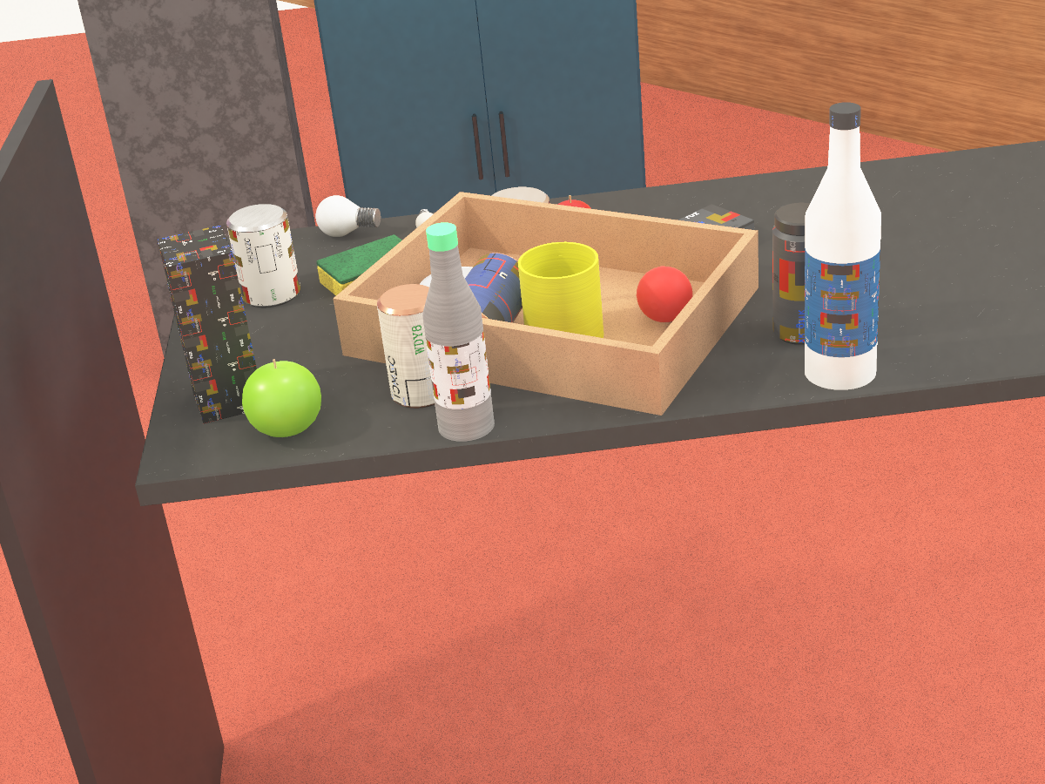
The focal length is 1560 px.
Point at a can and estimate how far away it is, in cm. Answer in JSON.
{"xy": [406, 345], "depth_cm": 165.3}
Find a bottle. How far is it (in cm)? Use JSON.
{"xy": [842, 265], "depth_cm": 157.6}
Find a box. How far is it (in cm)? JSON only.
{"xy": [209, 319], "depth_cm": 165.3}
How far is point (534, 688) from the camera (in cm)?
266.3
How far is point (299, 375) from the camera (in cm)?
164.1
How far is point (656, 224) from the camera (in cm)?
187.0
